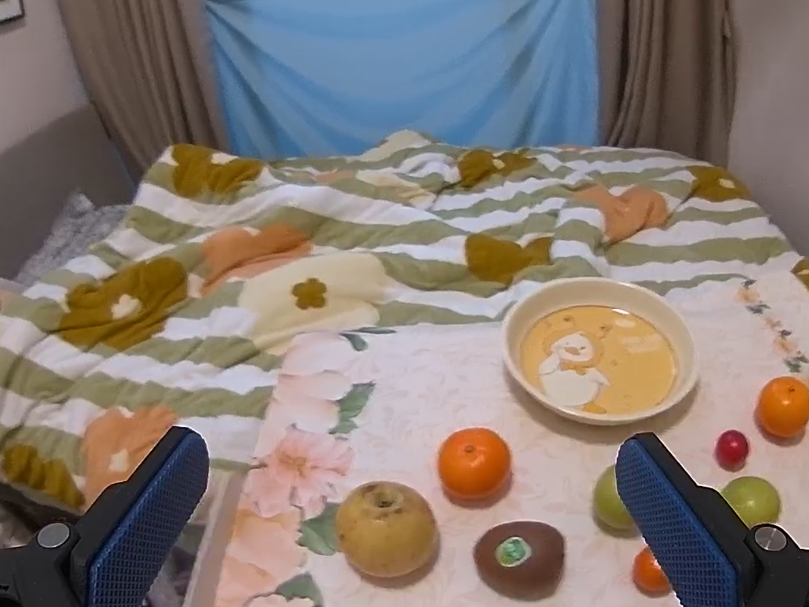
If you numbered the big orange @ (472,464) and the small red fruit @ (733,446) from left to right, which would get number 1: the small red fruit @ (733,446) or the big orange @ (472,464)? the big orange
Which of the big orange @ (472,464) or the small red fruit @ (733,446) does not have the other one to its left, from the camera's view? the big orange
